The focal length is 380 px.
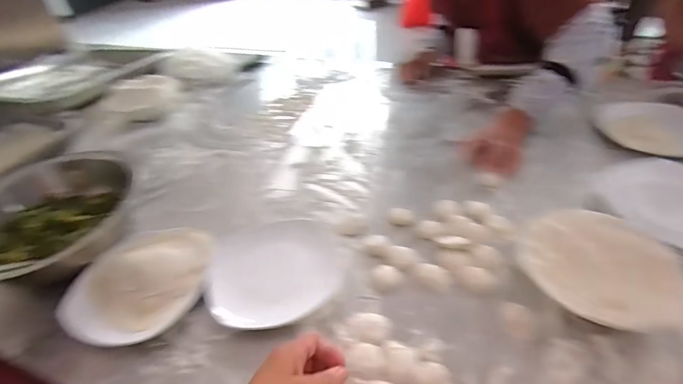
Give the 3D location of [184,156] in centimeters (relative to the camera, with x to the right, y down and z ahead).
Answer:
(-33.2, -7.5, 80.2)

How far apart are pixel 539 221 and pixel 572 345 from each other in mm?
161

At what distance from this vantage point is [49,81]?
117.5 centimetres

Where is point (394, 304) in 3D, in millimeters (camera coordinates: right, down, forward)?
(69, 146, 492)

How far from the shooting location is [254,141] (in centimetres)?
84.5

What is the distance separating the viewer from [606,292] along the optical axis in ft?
1.484

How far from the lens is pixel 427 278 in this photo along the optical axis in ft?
1.688

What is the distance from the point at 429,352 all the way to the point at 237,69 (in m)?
0.970

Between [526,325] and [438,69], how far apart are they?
73.4 cm

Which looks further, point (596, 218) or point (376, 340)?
point (596, 218)

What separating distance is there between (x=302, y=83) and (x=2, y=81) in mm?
856

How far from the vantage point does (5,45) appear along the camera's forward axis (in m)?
1.220

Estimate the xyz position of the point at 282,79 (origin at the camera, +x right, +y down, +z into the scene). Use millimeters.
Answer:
(-180, -341, 1147)

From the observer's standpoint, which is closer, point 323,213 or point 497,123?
point 323,213

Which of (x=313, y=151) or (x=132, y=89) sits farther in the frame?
(x=132, y=89)

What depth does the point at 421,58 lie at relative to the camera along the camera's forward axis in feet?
3.241

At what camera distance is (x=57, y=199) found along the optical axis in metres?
0.669

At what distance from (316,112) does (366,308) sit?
55.2 cm

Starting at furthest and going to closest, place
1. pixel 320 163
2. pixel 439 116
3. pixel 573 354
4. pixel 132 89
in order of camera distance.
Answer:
1. pixel 132 89
2. pixel 439 116
3. pixel 320 163
4. pixel 573 354

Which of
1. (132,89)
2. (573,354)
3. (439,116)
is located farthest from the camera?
(132,89)

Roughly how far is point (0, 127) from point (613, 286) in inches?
50.38

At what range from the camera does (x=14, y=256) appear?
0.612 metres

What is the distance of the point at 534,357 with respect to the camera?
0.427m
